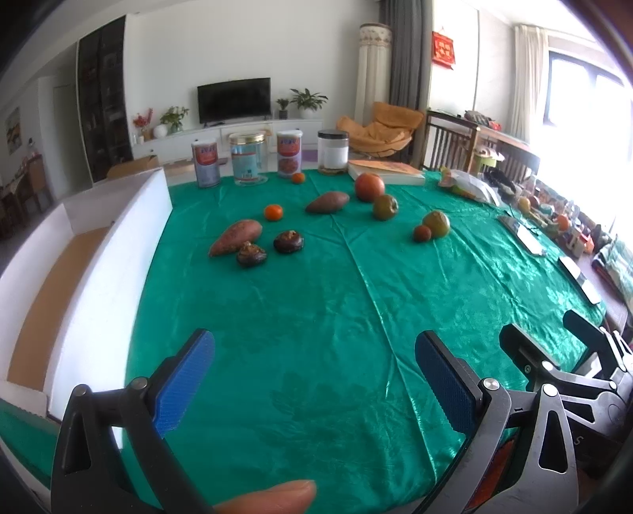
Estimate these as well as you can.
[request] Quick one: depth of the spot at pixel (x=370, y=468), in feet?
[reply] 0.5 ft
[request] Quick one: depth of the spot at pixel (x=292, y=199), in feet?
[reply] 1.6 ft
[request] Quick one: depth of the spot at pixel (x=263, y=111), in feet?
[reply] 8.0 ft
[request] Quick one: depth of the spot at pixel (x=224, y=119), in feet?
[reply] 7.8 ft
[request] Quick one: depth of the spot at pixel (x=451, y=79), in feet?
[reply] 5.9 ft
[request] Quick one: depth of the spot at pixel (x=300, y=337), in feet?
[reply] 0.8 ft
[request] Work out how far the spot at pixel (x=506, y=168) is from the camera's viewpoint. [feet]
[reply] 7.3 ft
